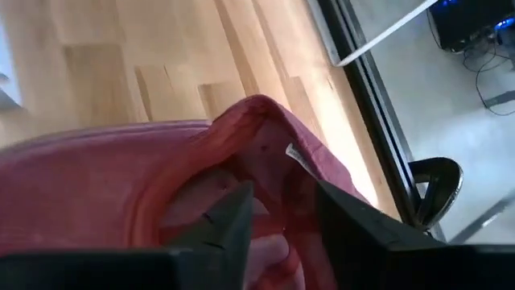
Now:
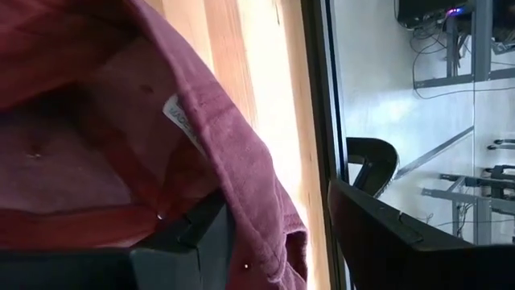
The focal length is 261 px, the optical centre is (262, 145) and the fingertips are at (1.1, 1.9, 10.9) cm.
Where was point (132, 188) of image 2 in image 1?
[265, 205]
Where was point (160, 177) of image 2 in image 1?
[278, 199]
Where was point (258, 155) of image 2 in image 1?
[340, 168]
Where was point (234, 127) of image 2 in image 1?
[325, 155]
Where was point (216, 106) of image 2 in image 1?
[315, 145]
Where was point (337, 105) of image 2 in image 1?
[393, 136]
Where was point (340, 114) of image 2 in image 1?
[396, 141]
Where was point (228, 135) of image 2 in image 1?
[323, 159]
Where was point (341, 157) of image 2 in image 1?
[407, 176]
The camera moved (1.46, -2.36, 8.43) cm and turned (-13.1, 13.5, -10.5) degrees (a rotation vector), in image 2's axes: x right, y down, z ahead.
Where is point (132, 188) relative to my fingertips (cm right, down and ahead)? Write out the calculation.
In image 1: (265, 205)
Lens distortion: small
With the camera's turn undone = (265, 205) rotated by (13.1, -13.5, 10.5) degrees = (198, 139)
Shift in x = 198 - 132 = 66 px
Pixels from centre = 198 - 262 = -64 px
Depth = (focal length × move right - pixels from centre × move ahead) / shift = (261 × 1.46 - (-64) × 8.43) / 66 = (381.06 - (-539.52)) / 66 = 920.58 / 66 = 13.9 cm
Right of the camera = (x - centre x) × depth / focal length = (132 - 262) × 13.9 / 261 = -6.9 cm
Down from the camera = (y - centre y) × depth / focal length = (188 - 145) × 13.9 / 261 = 2.3 cm
From the fingertips = (right, down, depth) - fingertips = (-6.9, 2.3, 13.9) - (1.1, 1.9, 10.9) = (-8.0, 0.4, 3.0) cm
Between the fingers? no
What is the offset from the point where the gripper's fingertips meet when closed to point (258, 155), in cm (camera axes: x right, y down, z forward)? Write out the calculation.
In image 1: (340, 168)
Lens distortion: small
With the camera's turn undone = (340, 168) rotated by (13.1, -13.5, 10.5) degrees = (277, 116)
Shift in y = 116 - 155 = -39 px
Pixels from centre = 116 - 145 = -29 px
Depth = (focal length × move down - pixels from centre × move ahead) / shift = (261 × (-2.36) - (-29) × 8.43) / (-39) = (-615.96 - (-244.47)) / (-39) = -371.49 / (-39) = 9.5 cm
Right of the camera = (x - centre x) × depth / focal length = (258 - 262) × 9.5 / 261 = -0.1 cm
Down from the camera = (y - centre y) × depth / focal length = (155 - 145) × 9.5 / 261 = 0.4 cm
From the fingertips = (right, down, depth) - fingertips = (-0.1, 0.4, 9.5) - (1.1, 1.9, 10.9) = (-1.2, -1.5, -1.4) cm
Between the fingers? no
